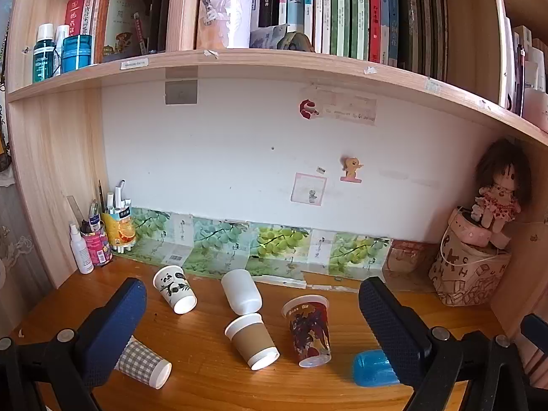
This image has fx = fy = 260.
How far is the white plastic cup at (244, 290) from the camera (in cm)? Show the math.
Real span: about 6.5 cm
Edge pixels: (227, 299), (256, 285)
Span in pixels = sqrt((256 - 227)^2 + (299 - 285)^2) = 32 px
Distance from the camera = focal length * real span / span in pixels = 260 * 6.5 / 32 = 52.8 cm
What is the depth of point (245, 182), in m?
0.605
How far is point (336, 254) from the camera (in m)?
0.638
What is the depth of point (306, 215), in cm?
61.2
